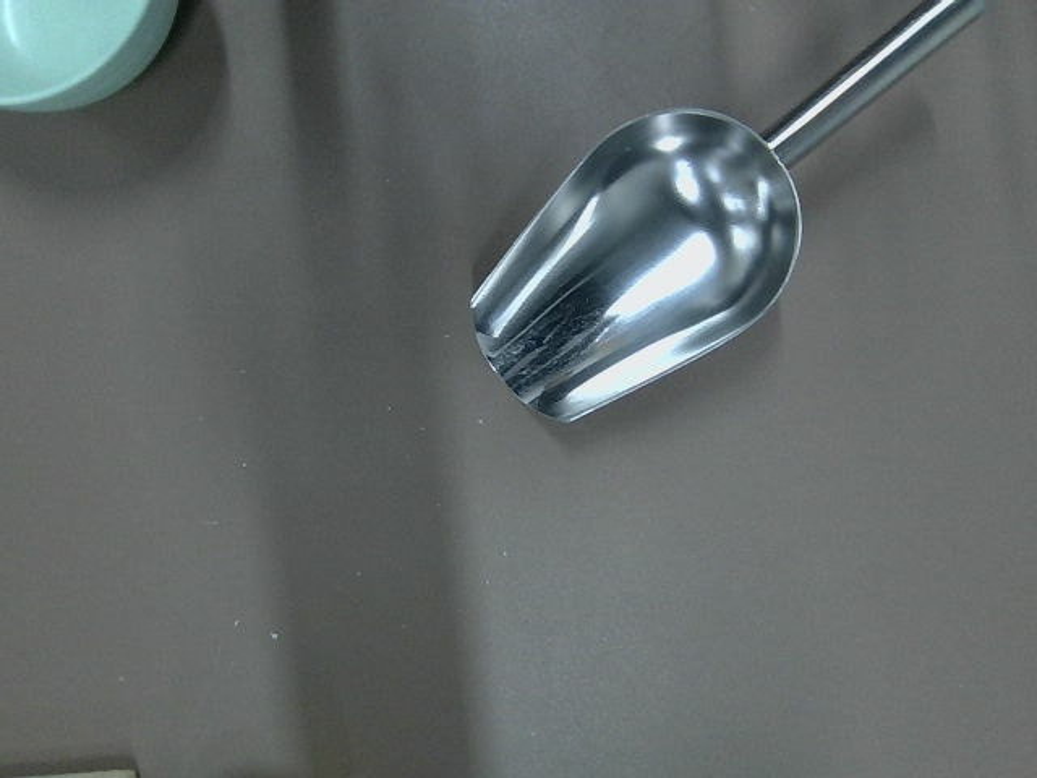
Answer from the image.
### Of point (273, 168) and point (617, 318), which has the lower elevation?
point (273, 168)

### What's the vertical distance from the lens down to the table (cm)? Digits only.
34.7

